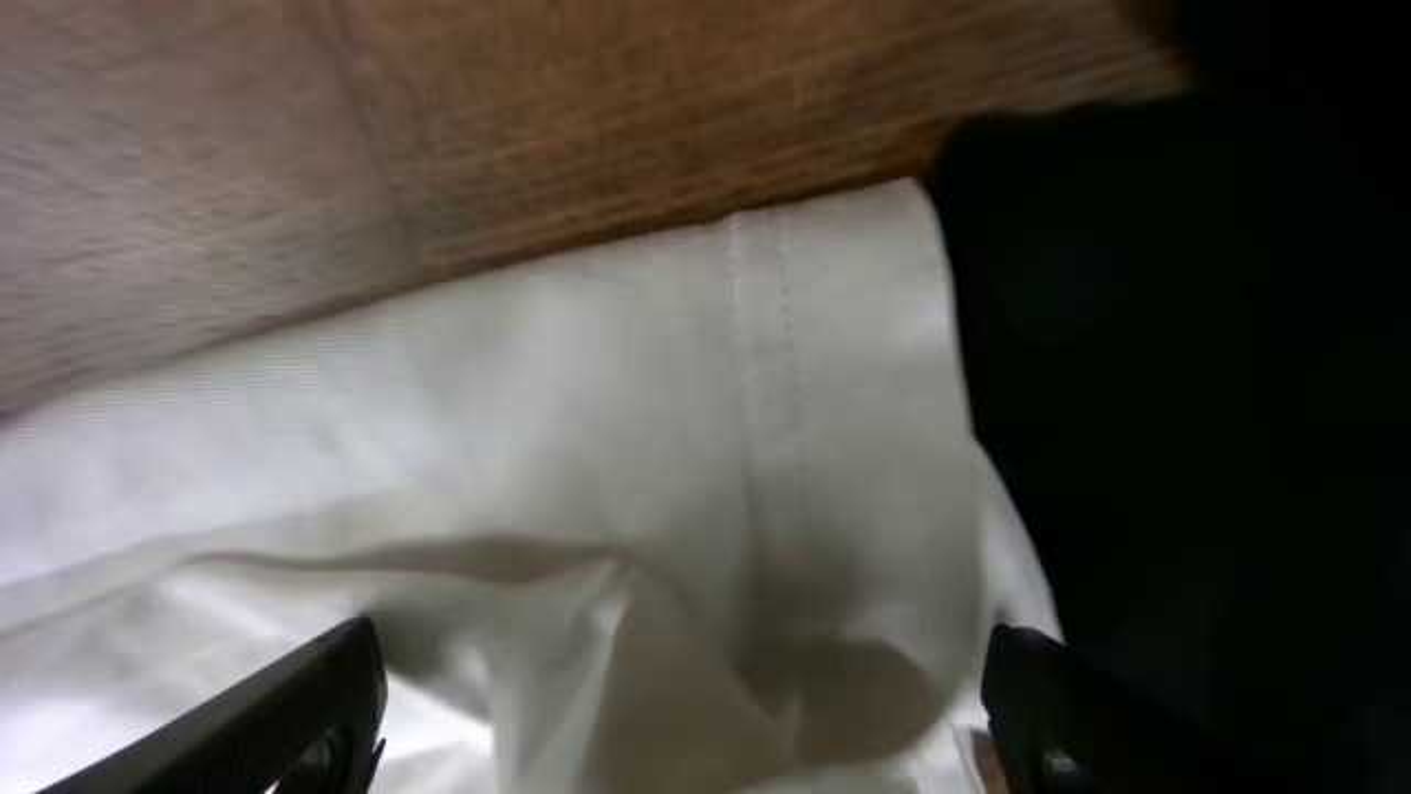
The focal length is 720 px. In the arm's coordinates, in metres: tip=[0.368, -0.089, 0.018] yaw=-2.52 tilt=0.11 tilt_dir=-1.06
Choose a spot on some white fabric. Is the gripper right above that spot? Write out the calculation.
White fabric: pixel (609, 462)
Going straight down, the gripper lands at: (697, 588)
Gap right in the image: about -0.013 m
Gap up in the image: about 0.018 m
Image right, in the arm's axes = (cos(yaw), sin(yaw)) = (cos(-2.52), sin(-2.52)) = (-0.813, -0.582)
Image up, in the arm's axes = (-sin(yaw), cos(yaw)) = (0.582, -0.813)
Move = gap right * image right + gap up * image up = -0.013 * (-0.813, -0.582) + 0.018 * (0.582, -0.813) = (0.021, -0.007) m
Target = tip + move = (0.368, -0.089) + (0.021, -0.007) = (0.389, -0.096) m
Distance to move = sqrt(0.021^2 + (-0.007)^2) = 0.022 m
Lined up (within 0.02 m)? 0.022 >= 0.02, so no
